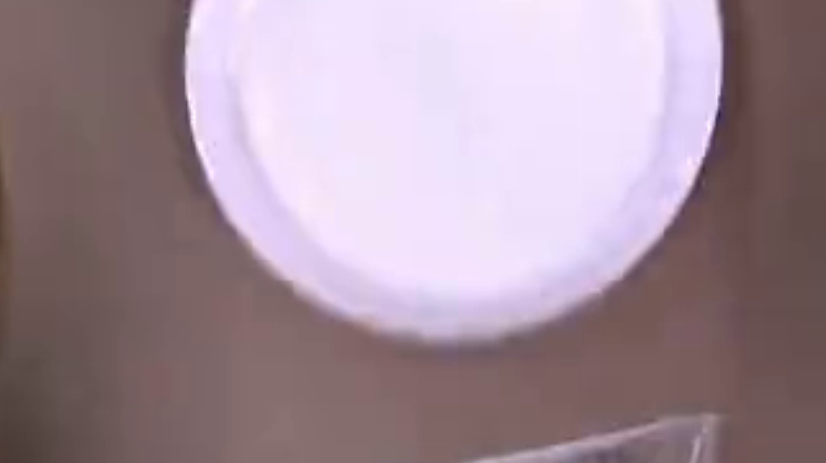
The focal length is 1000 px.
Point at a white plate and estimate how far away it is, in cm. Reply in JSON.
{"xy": [456, 37], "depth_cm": 35.3}
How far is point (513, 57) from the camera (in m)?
0.352
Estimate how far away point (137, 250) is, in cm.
36.8
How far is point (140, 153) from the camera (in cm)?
36.7
